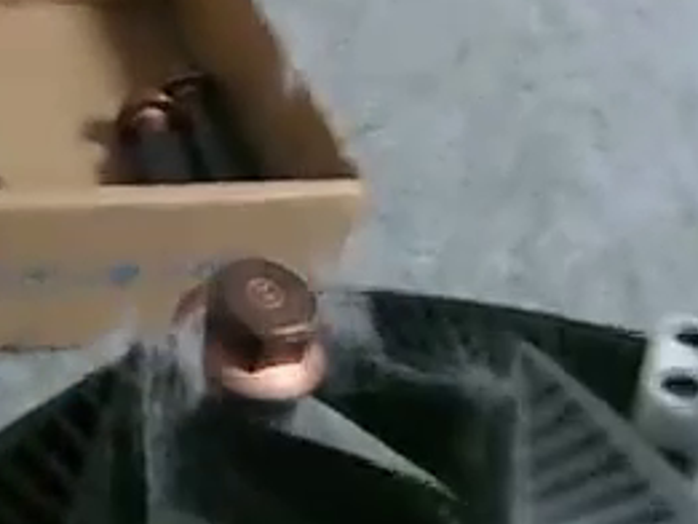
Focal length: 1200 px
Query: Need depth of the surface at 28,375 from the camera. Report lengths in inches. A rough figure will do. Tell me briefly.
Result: Measured from the camera, the surface at 28,375 is 11 inches away.
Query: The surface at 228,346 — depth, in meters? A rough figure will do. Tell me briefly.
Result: From where the picture was taken, the surface at 228,346 is about 0.12 meters away.
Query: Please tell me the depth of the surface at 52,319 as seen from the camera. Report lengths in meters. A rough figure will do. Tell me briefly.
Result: From the lens, the surface at 52,319 is about 0.28 meters away.
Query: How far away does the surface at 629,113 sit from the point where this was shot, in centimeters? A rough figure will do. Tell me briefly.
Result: Measured from the camera, the surface at 629,113 is 40 centimeters away.
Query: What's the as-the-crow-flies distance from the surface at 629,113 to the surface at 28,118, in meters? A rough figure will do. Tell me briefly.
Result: The Euclidean distance from the surface at 629,113 to the surface at 28,118 measures 0.19 meters.
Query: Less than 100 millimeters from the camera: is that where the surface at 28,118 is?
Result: No
